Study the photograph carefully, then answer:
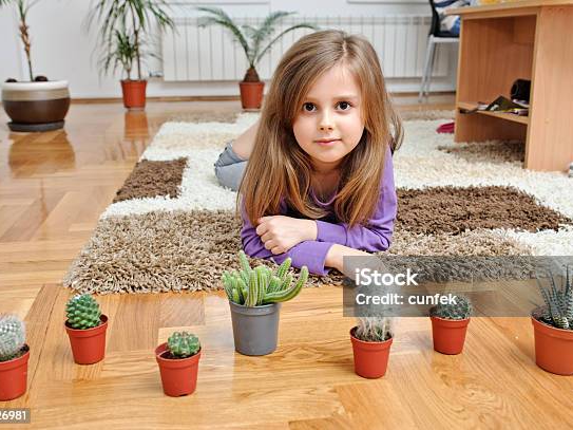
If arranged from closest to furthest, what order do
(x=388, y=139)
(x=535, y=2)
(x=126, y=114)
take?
(x=388, y=139) → (x=535, y=2) → (x=126, y=114)

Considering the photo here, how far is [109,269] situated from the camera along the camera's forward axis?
1262 mm

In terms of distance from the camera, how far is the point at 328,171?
4.29 feet

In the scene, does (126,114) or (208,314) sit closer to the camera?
(208,314)

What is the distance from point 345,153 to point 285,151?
0.13 m

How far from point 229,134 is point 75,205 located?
1177 mm

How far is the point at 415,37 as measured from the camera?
15.4ft

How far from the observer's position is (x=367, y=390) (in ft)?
2.85

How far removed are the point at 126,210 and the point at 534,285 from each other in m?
1.04

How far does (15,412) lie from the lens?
83 cm

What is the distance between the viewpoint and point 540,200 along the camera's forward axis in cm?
176

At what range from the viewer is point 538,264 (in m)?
1.25

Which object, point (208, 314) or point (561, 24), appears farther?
point (561, 24)

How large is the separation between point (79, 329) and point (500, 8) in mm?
1908

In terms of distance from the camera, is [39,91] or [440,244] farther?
[39,91]

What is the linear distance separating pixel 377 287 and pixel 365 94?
36 centimetres

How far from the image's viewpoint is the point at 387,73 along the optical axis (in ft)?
15.8

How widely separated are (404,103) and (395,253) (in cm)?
321

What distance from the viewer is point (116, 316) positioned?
1.11 metres

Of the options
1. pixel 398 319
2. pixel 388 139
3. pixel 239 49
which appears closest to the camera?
pixel 398 319

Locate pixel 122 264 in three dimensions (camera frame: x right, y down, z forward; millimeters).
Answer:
(-334, 101, 1279)

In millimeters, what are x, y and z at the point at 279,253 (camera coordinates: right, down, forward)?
(-15, 76, 1261)

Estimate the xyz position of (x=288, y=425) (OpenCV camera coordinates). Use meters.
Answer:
(0.00, 0.27, 0.79)
